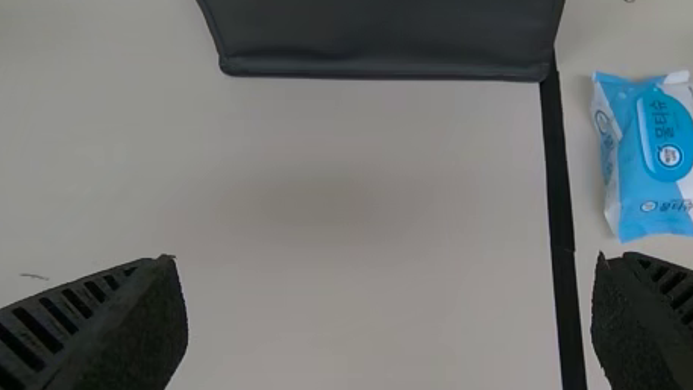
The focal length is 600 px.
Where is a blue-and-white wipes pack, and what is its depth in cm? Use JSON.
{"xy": [664, 188], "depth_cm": 44.1}
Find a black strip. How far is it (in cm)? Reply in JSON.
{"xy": [554, 131], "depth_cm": 51.6}
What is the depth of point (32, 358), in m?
0.081
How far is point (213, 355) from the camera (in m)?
0.430
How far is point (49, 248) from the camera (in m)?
0.464
